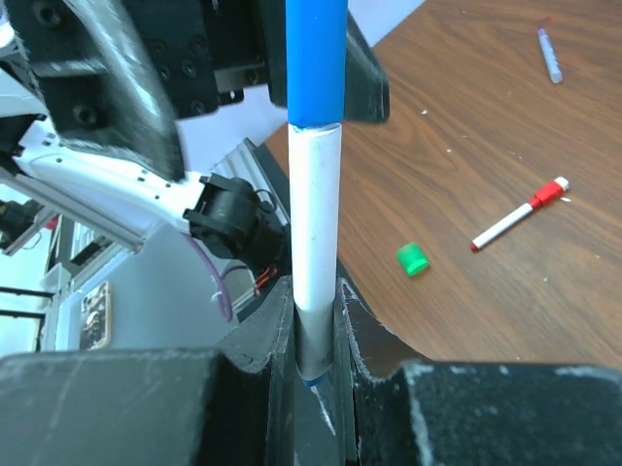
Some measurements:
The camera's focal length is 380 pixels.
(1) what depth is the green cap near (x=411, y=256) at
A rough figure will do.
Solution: 42 centimeters
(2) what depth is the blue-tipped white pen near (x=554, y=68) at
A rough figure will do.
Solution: 45 centimeters
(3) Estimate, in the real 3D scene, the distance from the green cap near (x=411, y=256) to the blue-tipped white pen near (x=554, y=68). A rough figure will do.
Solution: 29 centimeters
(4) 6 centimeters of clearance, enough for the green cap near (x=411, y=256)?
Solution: yes
